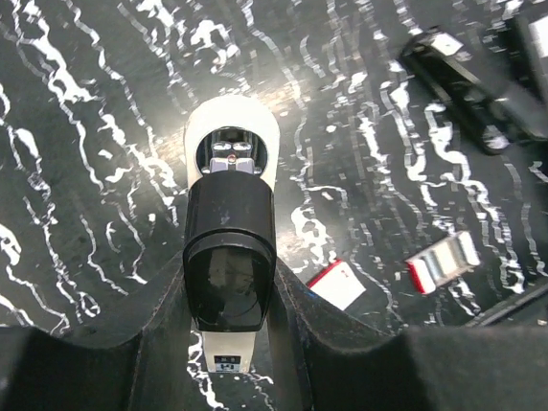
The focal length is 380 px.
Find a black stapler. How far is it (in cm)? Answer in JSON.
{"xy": [495, 110], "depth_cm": 34.2}
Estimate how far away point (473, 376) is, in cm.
3.2
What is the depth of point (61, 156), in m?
0.32
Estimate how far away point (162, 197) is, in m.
0.34
